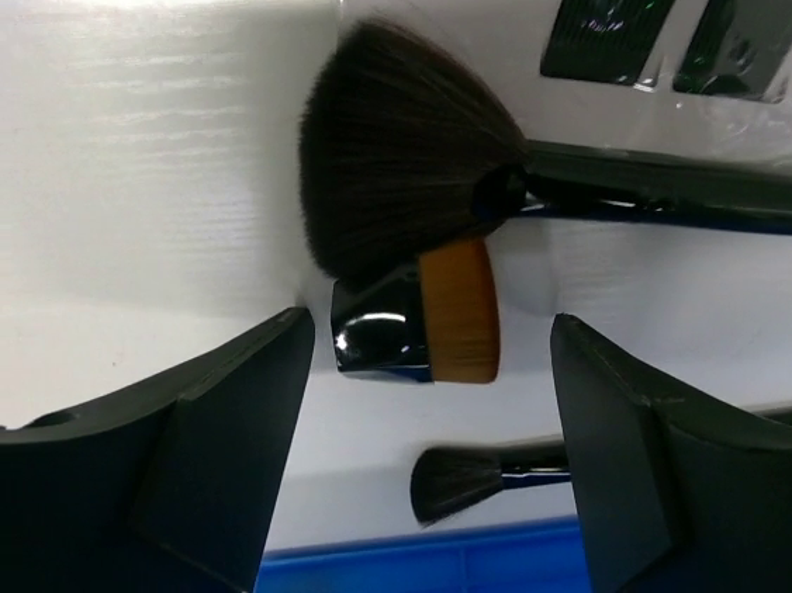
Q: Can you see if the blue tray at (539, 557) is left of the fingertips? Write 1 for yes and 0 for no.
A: 0
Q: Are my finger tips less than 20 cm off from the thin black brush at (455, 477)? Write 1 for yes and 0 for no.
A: 1
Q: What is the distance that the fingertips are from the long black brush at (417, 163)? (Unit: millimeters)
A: 53 mm.
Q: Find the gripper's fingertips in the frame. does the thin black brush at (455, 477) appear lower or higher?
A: Lower.
